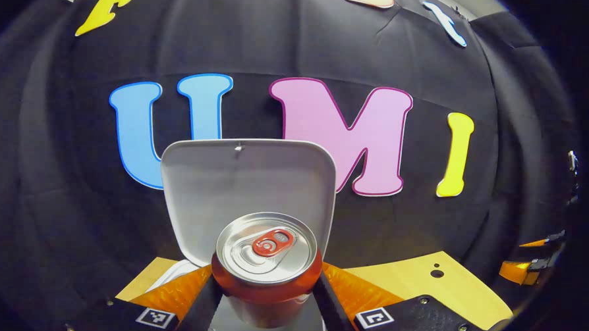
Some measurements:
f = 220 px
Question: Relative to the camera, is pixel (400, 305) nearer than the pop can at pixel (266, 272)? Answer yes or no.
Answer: yes

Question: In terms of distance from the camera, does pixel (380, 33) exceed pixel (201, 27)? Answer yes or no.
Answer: yes

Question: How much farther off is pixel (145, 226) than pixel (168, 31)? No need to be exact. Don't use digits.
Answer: five inches

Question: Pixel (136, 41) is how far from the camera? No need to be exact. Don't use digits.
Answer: fourteen inches

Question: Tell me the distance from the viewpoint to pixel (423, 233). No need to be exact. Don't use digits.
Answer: twenty-three inches

